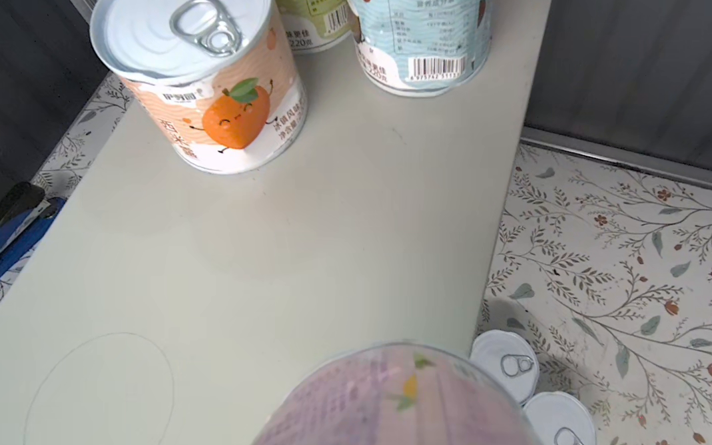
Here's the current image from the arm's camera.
The range from the camera to the spot at pixel <298, 87> is 22.8 centimeters.
The range from the camera to the spot at pixel <157, 145> is 25.0 centimeters.
The estimated distance from the spot at pixel <271, 359> to the spot at pixel <527, 10> is 22.4 centimeters.
From the spot at pixel <298, 87> to the spot at pixel <157, 145> it is 8.2 centimeters.
Along the optical axis, the spot at pixel <589, 372> is offset behind the spot at pixel <527, 10> by 22.7 centimeters.
